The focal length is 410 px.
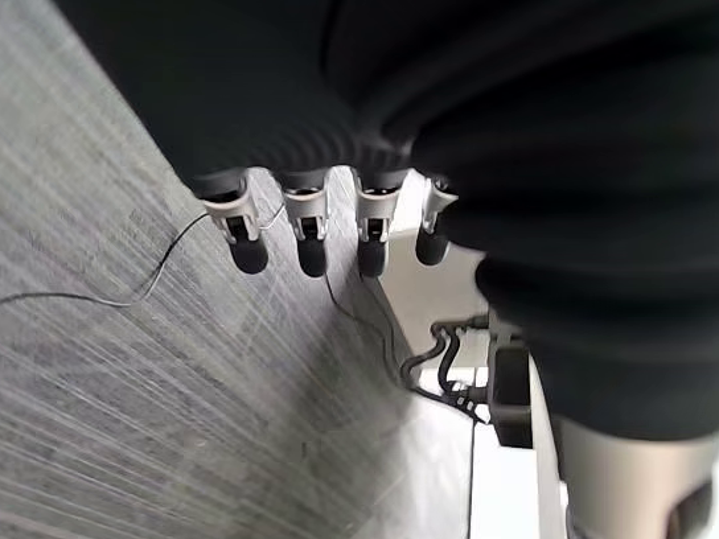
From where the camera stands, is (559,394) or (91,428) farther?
(91,428)

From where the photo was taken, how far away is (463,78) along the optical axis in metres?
0.070

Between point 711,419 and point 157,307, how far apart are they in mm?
846

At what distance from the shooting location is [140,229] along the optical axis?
77.0 centimetres

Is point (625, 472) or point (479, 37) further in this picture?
point (625, 472)

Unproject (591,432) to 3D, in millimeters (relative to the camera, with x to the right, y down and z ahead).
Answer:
(58, 41, 98)

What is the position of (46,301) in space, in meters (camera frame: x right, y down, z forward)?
(-0.463, 0.050, 0.643)

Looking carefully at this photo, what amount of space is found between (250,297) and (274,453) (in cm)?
42.6

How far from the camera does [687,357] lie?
0.073m

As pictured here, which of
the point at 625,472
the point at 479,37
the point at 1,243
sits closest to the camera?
the point at 479,37

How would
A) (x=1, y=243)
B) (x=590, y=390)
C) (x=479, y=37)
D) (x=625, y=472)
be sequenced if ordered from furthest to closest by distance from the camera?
(x=1, y=243)
(x=625, y=472)
(x=590, y=390)
(x=479, y=37)

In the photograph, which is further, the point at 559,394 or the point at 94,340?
the point at 94,340

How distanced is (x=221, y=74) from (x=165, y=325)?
81.5 cm

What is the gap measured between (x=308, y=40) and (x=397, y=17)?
0.056 ft

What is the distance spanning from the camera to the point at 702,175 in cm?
6.1

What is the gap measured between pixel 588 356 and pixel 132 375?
2.719 feet

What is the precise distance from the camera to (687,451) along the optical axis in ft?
0.359

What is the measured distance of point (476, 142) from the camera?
7.5 cm

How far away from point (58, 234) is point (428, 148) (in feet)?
2.416

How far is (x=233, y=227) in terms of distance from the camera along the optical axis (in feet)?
0.643

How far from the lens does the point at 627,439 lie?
0.101 meters

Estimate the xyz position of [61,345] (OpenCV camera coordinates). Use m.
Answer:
(-0.456, 0.118, 0.659)

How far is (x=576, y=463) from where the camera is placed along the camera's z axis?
12.0cm
